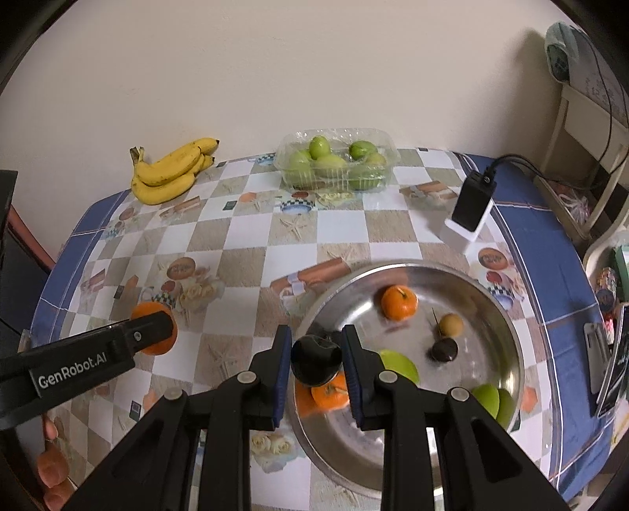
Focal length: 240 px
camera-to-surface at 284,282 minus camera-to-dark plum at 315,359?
17.0 centimetres
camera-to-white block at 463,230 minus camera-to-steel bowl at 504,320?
7.5 centimetres
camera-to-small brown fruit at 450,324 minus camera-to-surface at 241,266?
-9.4 centimetres
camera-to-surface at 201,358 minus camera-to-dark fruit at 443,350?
4.1 centimetres
